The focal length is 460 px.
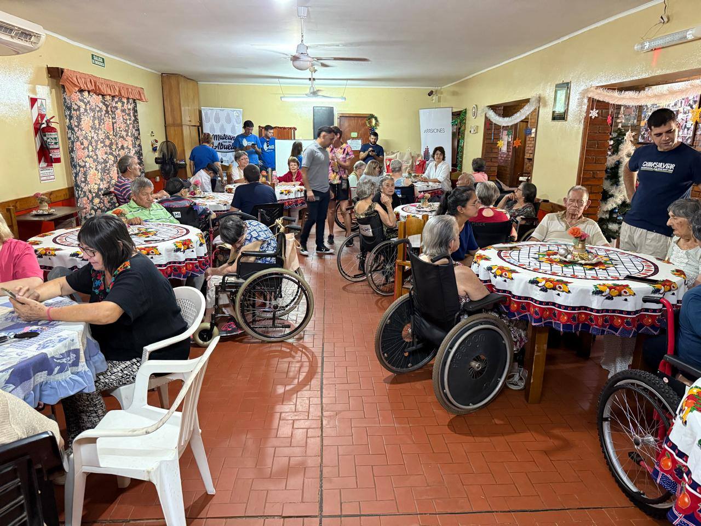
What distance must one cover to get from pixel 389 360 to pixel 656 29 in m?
4.14

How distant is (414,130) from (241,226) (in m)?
10.2

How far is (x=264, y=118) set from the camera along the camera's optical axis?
12.5 meters

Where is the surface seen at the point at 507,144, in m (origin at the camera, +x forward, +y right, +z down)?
(10.48, 3.55, -2.68)

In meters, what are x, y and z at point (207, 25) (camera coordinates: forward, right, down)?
(5.45, -1.69, -2.80)

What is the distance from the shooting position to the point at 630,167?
398cm

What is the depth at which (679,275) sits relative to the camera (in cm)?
274

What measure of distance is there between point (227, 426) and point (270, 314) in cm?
137

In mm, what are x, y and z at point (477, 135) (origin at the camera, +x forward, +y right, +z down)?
(9875, 2716, -2716)

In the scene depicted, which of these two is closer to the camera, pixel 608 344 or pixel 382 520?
pixel 382 520

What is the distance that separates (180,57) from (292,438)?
761cm

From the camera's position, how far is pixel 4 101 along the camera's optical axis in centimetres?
524

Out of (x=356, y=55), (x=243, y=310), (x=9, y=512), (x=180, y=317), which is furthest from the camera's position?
(x=356, y=55)

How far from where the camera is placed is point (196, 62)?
340 inches

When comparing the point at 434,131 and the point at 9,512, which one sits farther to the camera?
the point at 434,131

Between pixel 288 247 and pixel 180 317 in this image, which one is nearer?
pixel 180 317

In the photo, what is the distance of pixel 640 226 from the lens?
12.6 ft

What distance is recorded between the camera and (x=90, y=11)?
16.2 ft

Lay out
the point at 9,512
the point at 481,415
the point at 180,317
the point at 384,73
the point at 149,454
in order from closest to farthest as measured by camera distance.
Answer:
the point at 9,512 → the point at 149,454 → the point at 180,317 → the point at 481,415 → the point at 384,73

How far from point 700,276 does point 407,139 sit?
10907mm

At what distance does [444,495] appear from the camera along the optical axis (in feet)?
7.18

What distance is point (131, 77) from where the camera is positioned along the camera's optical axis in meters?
8.81

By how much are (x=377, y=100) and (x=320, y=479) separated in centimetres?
1170
